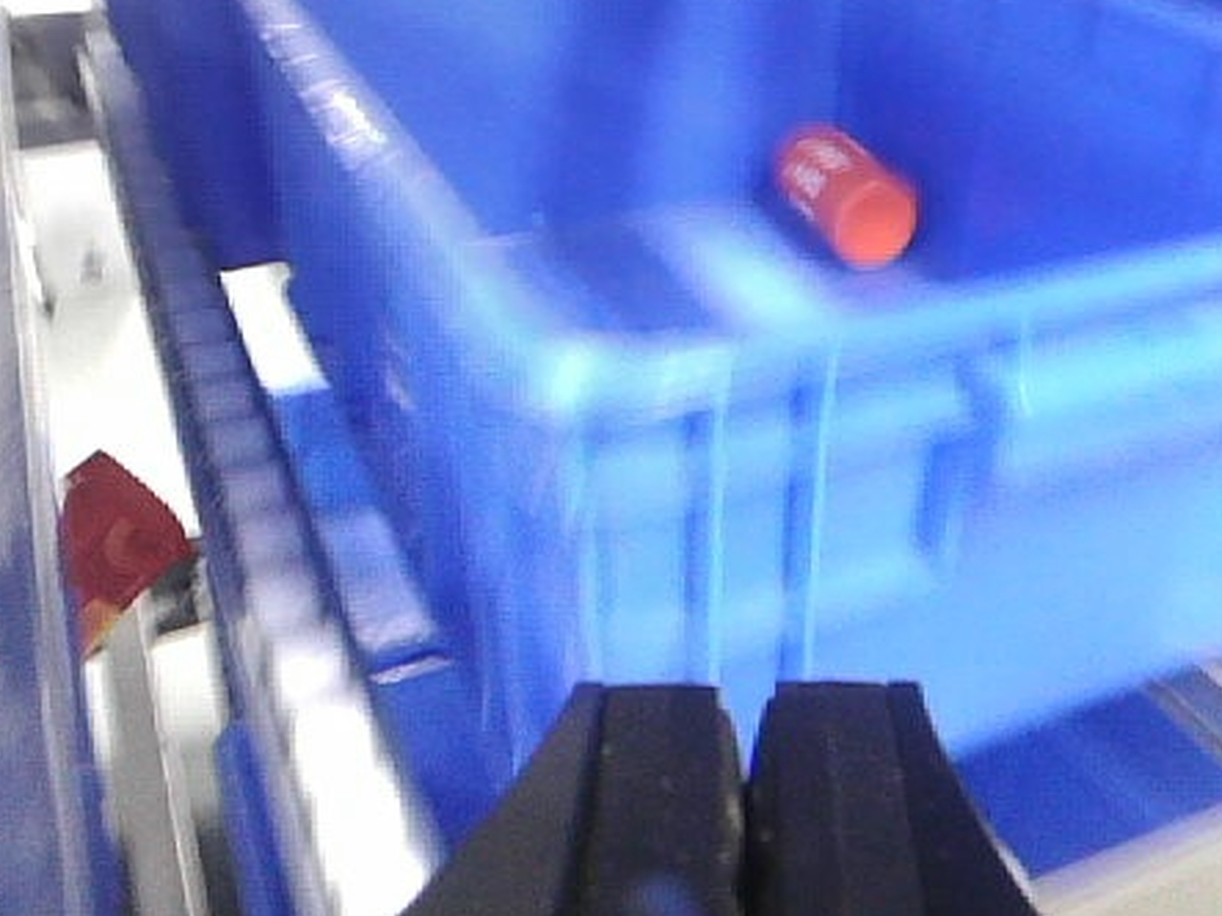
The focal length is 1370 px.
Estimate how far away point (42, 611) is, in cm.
40.1
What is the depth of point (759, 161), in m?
0.74
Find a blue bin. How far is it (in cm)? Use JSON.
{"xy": [1173, 340], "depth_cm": 34.6}
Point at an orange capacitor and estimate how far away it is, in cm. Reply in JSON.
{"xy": [853, 197], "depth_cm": 68.2}
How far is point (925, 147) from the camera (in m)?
0.67
